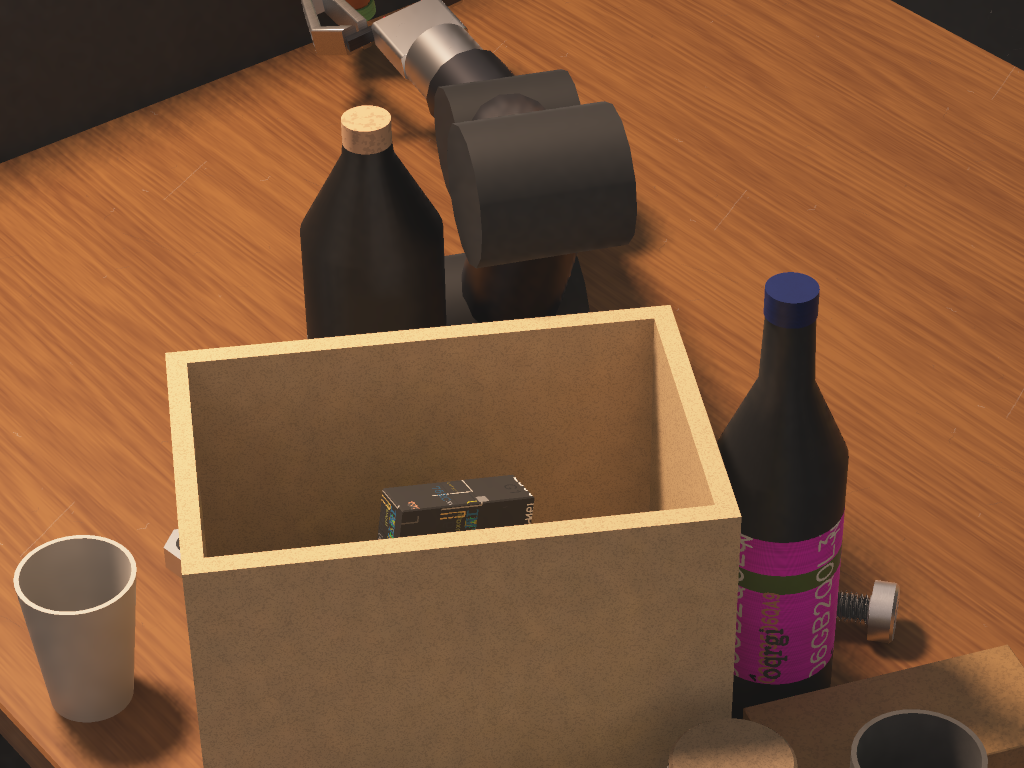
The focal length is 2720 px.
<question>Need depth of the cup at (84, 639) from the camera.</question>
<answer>1.60 m</answer>
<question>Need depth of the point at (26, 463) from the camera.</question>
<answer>1.86 m</answer>
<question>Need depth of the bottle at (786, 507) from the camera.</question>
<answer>1.53 m</answer>
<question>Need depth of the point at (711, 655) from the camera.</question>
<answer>1.52 m</answer>
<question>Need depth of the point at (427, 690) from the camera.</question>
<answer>1.50 m</answer>
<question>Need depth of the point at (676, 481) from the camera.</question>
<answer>1.59 m</answer>
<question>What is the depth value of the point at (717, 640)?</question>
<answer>1.51 m</answer>
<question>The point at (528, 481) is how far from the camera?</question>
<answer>1.67 m</answer>
